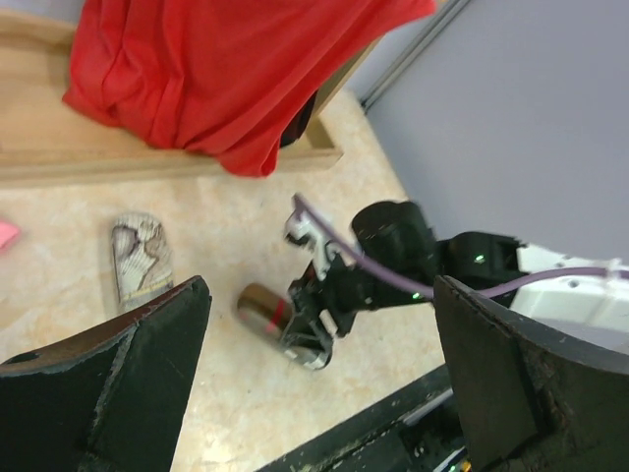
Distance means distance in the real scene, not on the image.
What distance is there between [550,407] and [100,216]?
1.716 ft

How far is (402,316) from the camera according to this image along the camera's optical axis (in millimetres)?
716

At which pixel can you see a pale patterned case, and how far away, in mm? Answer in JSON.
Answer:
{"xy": [139, 259], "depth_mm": 444}

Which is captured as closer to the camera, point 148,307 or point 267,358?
point 148,307

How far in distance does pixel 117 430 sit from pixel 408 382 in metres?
0.629

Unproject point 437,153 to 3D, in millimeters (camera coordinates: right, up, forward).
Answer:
(291, 204, 944)

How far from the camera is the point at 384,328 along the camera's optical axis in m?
0.675

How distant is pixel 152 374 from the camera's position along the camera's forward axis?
0.329ft

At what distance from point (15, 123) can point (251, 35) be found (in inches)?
12.42

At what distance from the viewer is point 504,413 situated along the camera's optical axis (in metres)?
0.091

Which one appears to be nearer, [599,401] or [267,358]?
[599,401]

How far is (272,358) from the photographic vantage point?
1.725 feet

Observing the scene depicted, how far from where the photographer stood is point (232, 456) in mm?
437

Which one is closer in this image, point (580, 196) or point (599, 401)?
point (599, 401)

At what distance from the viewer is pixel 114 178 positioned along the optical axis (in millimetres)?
506

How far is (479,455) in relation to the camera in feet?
0.352

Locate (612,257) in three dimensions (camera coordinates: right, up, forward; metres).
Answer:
(0.541, -0.038, 0.700)

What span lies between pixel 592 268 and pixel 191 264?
0.461 m
